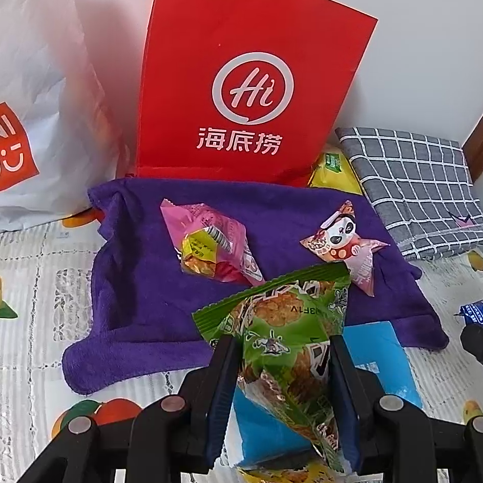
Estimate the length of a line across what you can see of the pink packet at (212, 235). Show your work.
Physical size ≈ 5.9 cm
Edges: (206, 277), (216, 211)
Apparent size = √((216 - 206)² + (277 - 211)²) = 67 px
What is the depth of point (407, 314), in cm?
33.6
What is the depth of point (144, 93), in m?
0.25
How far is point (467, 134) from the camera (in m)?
0.59
